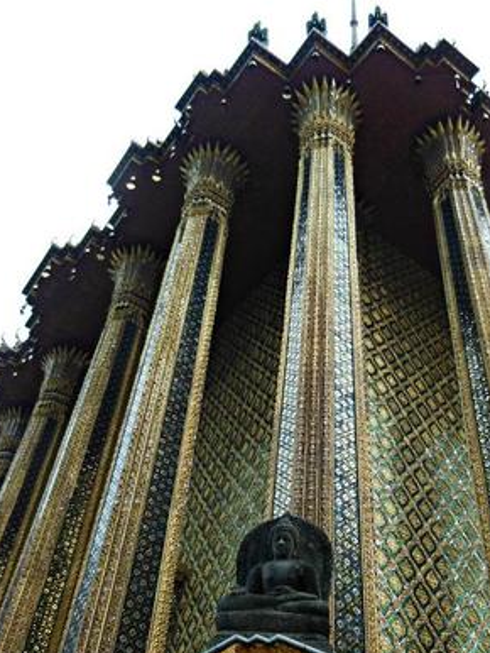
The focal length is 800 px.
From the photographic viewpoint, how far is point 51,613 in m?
6.79

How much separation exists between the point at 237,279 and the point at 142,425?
4.39 meters

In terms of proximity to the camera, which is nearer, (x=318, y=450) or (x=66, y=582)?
(x=318, y=450)

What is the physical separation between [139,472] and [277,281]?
4.62 m

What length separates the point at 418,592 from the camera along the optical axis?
630cm

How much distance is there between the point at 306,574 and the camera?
10.5 ft

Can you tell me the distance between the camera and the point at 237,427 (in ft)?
27.9

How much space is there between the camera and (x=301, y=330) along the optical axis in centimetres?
584

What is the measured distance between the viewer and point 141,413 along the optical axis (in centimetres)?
632

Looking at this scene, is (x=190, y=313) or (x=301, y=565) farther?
(x=190, y=313)

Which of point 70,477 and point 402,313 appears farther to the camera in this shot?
point 402,313

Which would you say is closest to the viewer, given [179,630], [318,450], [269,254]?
[318,450]

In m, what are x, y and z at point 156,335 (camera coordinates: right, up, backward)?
(-0.77, -0.08, -7.02)

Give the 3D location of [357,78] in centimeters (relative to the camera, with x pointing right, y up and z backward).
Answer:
(116, 255, -828)

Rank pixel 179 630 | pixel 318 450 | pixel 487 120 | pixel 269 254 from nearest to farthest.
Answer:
pixel 318 450
pixel 179 630
pixel 487 120
pixel 269 254

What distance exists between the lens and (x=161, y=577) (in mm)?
5431

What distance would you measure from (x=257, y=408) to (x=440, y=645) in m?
3.16

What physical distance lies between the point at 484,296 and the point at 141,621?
3.80 m

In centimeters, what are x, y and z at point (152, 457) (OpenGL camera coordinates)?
(-70, -100, -607)

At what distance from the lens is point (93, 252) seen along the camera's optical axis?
10273 mm

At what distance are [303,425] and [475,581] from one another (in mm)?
2786

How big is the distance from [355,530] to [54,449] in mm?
6703

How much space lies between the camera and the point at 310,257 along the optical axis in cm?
644
